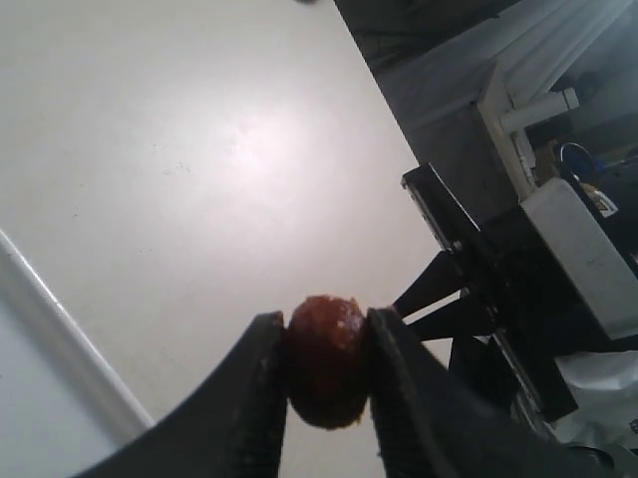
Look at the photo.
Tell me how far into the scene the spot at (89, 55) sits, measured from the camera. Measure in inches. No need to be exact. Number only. 13
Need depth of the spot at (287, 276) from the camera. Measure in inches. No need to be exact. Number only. 17
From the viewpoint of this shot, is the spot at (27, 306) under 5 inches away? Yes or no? no
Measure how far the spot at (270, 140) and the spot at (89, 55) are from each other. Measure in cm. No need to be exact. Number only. 19
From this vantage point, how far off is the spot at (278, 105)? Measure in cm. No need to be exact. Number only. 52
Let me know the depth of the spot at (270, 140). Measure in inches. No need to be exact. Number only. 19
